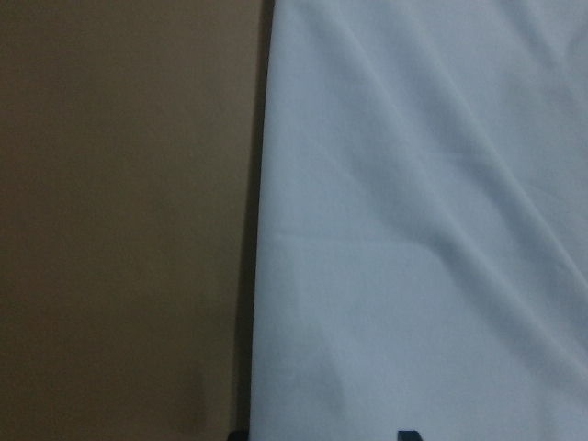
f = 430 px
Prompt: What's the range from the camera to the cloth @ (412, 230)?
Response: 22.6 centimeters

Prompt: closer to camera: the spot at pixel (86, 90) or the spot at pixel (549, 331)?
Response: The spot at pixel (86, 90)

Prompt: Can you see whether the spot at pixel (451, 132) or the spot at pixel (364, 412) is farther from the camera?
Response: The spot at pixel (451, 132)

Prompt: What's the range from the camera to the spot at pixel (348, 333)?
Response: 20.2 centimeters

